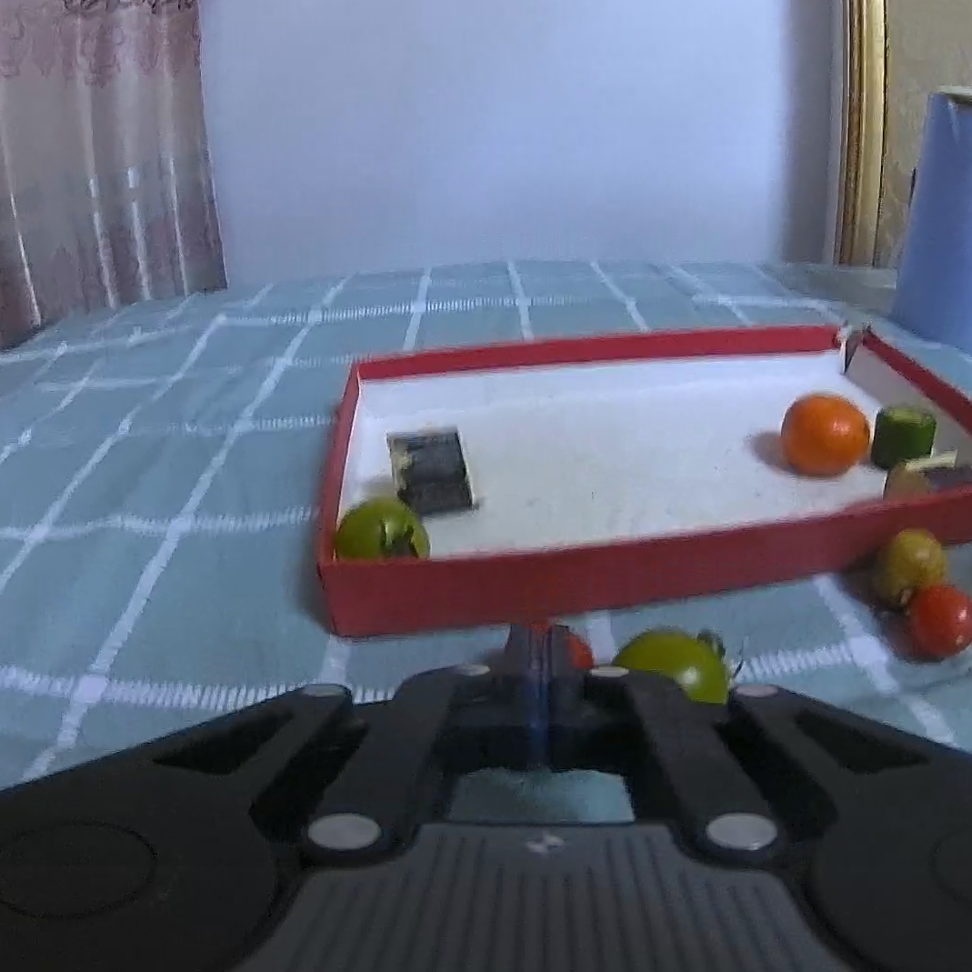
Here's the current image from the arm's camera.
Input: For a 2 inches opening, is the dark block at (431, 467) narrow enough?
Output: Yes
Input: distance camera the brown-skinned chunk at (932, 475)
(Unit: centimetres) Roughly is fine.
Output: Maybe 25 centimetres.
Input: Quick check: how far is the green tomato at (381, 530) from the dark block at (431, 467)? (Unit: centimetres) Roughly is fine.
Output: Estimated: 5 centimetres.
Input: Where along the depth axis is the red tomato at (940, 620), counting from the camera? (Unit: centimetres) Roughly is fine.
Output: About 20 centimetres.
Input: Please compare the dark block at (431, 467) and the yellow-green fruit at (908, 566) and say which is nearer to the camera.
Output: That's the yellow-green fruit.
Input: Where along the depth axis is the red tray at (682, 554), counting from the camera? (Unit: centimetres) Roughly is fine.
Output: Around 22 centimetres.
